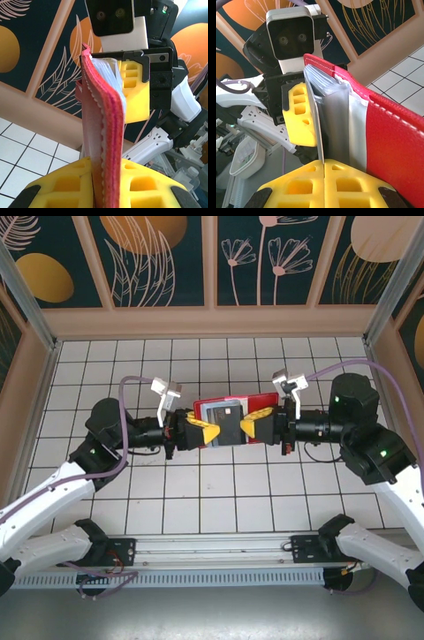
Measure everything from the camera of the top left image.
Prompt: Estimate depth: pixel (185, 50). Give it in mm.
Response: Estimated at 666 mm.

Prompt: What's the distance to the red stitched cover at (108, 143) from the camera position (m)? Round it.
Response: Somewhere near 0.05 m.

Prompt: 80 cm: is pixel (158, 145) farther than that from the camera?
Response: No

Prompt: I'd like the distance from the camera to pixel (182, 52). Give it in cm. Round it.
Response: That's 67 cm.

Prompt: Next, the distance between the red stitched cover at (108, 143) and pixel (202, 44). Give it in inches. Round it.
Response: Around 30 in.

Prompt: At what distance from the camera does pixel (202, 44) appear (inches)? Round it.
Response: It's roughly 26 in from the lens.

